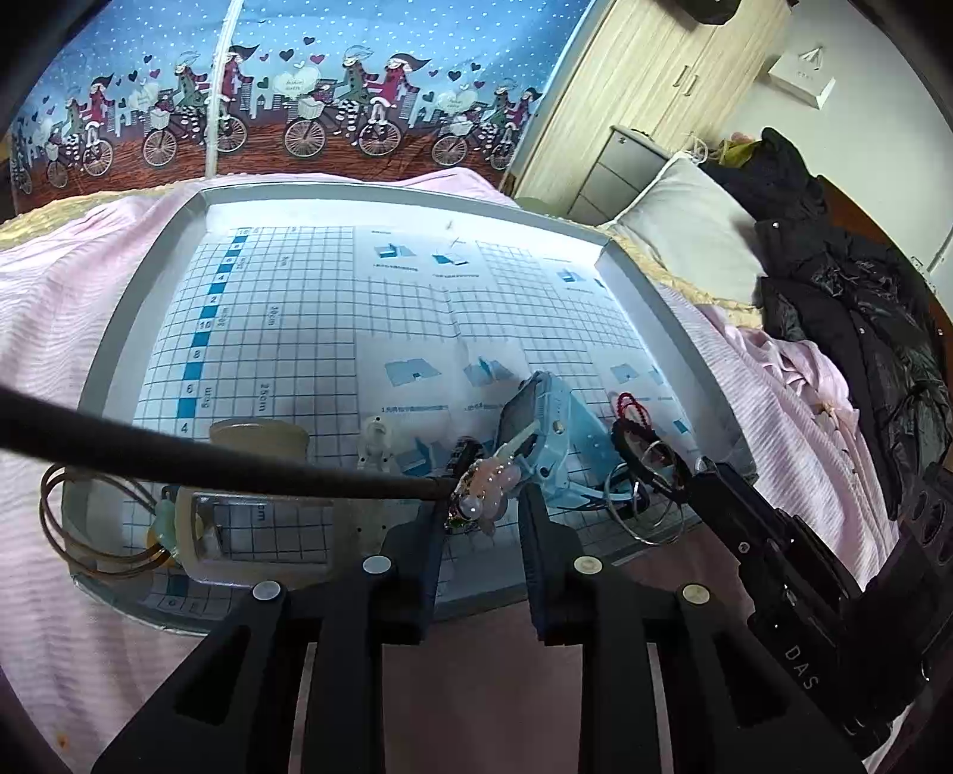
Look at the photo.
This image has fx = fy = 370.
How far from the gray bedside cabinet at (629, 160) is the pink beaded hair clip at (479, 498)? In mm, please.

I'd say 1081 mm.

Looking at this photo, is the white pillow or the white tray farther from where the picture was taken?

The white pillow is deeper.

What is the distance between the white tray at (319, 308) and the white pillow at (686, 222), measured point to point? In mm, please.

Around 671 mm.

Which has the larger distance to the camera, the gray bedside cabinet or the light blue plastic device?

It would be the gray bedside cabinet.

